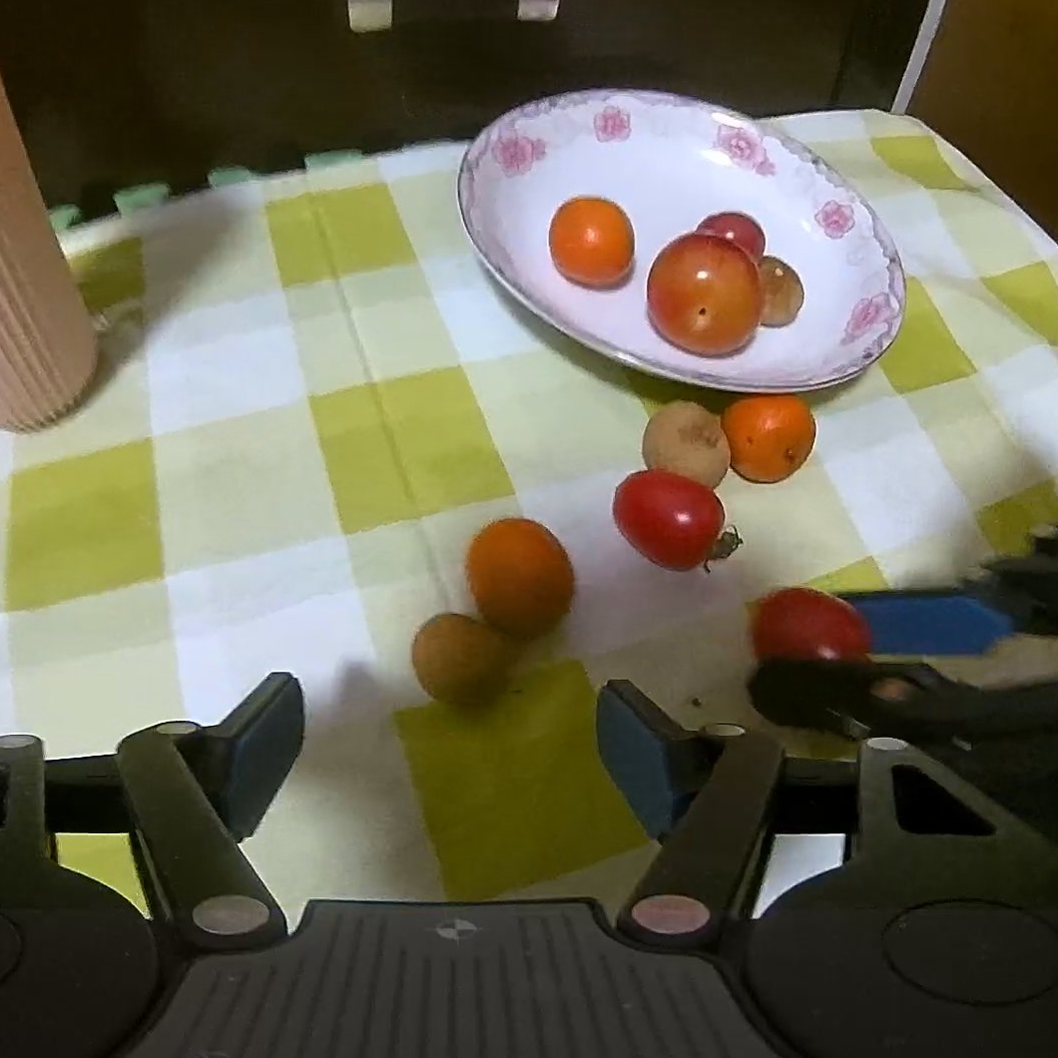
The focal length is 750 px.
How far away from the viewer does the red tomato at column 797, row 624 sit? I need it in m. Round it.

0.18 m.

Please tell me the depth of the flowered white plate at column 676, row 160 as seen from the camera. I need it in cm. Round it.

32 cm.

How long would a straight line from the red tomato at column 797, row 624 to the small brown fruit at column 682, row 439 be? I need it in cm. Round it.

7 cm.

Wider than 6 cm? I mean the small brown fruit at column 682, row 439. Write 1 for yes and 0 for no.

0

